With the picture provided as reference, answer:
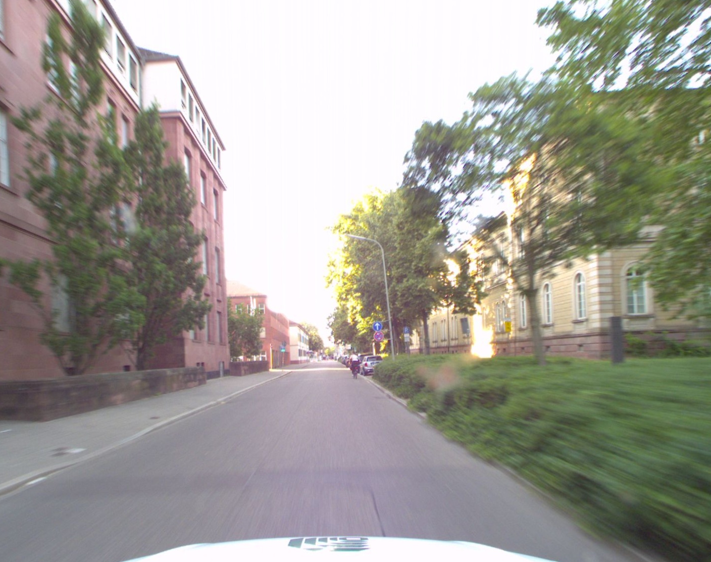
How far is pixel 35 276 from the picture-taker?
43.9ft

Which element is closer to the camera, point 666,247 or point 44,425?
point 44,425

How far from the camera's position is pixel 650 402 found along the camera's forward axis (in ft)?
15.7

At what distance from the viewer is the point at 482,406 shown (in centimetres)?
948

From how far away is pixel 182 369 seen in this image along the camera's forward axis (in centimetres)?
2205

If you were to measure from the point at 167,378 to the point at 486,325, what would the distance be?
46.4 m

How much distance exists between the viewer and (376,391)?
20.8 m

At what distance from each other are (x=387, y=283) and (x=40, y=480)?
3304 centimetres

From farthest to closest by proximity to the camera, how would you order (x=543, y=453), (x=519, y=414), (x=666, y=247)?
(x=666, y=247) → (x=519, y=414) → (x=543, y=453)

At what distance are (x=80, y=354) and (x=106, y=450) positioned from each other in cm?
798

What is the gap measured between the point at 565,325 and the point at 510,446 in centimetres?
3581

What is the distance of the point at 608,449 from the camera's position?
13.7ft

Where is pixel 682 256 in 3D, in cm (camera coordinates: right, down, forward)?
(1114, -70, 1794)

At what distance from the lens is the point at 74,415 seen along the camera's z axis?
12.2m

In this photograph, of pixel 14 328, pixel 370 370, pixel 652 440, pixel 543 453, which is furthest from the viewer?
pixel 370 370

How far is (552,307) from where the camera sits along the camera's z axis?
4175 cm

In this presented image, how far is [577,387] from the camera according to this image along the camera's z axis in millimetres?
6316

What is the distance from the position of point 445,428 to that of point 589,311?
3029 cm

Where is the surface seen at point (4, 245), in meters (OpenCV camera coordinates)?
(-10.79, -1.06, 14.62)

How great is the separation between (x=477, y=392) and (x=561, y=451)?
488 cm

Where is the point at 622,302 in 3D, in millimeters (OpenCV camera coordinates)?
(17795, 1662, 34347)

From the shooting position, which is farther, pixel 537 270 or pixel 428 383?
pixel 537 270

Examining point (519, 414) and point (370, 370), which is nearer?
point (519, 414)
